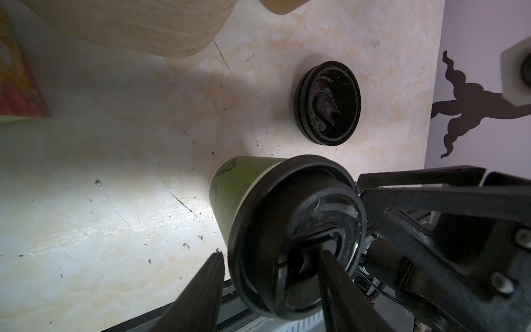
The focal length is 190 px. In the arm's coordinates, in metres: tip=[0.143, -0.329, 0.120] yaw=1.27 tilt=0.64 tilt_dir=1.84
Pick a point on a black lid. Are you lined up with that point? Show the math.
Black lid: at (301, 215)
Where the gripper would land, going straight down: (267, 264)
Error right in the picture ≈ 0.010 m
Error up in the picture ≈ 0.028 m
Picture right, in the arm's axes = (cos(yaw), sin(yaw)) = (cos(1.27), sin(1.27)) = (0.296, 0.955)
Picture up, in the arm's axes = (-sin(yaw), cos(yaw)) = (-0.955, 0.296)
Move = error right × picture right + error up × picture up = 0.010 × (0.296, 0.955) + 0.028 × (-0.955, 0.296) = (-0.024, 0.018) m
Goal = tip + move = (0.143, -0.329) + (-0.024, 0.018) = (0.119, -0.311) m
Length of the move = √((-0.024)² + 0.018²) = 0.030 m
Lined up (within 0.02 m)? 0.030 ≥ 0.02, so no
